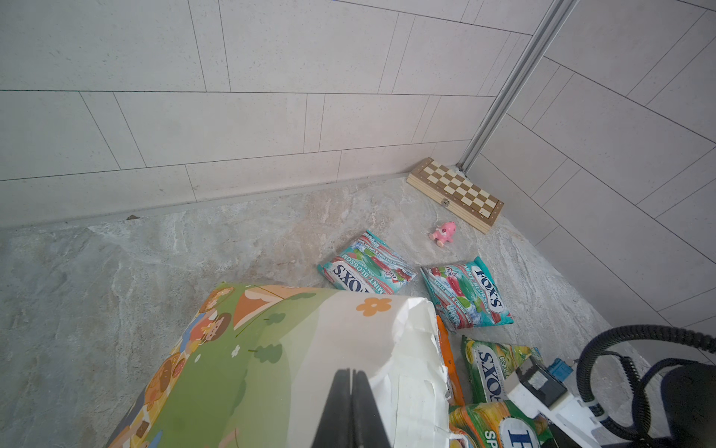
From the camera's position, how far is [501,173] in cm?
75.2

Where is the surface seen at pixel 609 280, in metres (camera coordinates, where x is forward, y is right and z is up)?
(0.578, 0.615, -0.092)

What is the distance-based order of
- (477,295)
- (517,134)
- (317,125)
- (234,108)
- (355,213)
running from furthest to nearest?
(517,134), (355,213), (317,125), (477,295), (234,108)

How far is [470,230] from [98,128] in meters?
0.75

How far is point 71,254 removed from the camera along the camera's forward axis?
401 millimetres

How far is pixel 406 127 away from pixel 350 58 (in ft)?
0.76

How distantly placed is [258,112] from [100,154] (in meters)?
0.26

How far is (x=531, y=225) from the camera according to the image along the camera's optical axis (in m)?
0.70

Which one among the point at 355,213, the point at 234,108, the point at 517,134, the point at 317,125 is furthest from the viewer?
the point at 517,134

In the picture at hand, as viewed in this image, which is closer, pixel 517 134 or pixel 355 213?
pixel 355 213

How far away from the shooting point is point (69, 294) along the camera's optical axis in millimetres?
366

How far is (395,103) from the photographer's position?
575 millimetres

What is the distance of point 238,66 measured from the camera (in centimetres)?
40.1

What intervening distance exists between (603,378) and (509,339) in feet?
0.58

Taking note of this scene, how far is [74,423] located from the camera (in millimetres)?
286

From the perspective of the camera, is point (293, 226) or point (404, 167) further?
point (404, 167)

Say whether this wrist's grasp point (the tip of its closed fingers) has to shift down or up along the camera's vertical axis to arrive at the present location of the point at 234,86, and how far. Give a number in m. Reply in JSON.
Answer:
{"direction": "up", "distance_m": 0.290}

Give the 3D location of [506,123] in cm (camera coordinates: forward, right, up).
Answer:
(71.2, 45.9, 30.8)

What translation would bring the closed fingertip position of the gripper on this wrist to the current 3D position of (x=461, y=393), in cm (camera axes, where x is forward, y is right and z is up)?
(30.3, 18.6, -18.0)

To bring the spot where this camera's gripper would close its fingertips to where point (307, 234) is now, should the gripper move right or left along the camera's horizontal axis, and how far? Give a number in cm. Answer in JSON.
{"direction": "left", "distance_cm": 8.1}

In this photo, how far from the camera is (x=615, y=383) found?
0.45 m

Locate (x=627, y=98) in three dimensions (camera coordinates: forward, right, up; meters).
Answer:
(0.503, 0.567, 0.265)

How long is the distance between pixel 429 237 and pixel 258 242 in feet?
1.25

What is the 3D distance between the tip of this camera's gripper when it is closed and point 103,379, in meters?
0.40

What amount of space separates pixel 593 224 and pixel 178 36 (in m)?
0.88

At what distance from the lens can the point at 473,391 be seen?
40.2 cm

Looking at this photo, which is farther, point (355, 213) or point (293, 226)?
point (355, 213)
